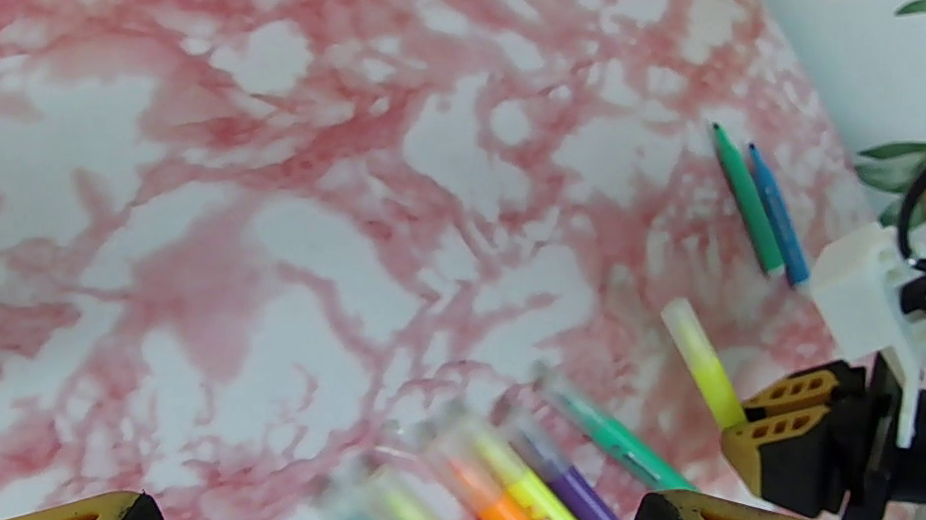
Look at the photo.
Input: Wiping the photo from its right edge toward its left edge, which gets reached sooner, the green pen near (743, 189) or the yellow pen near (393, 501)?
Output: The green pen
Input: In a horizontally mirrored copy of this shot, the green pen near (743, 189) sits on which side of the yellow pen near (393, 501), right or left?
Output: Left
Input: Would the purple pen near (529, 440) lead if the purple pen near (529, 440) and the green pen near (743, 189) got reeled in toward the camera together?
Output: Yes
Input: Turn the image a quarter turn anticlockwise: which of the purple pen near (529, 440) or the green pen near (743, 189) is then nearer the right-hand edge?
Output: The purple pen
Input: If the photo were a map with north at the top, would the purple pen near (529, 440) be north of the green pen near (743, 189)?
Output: No
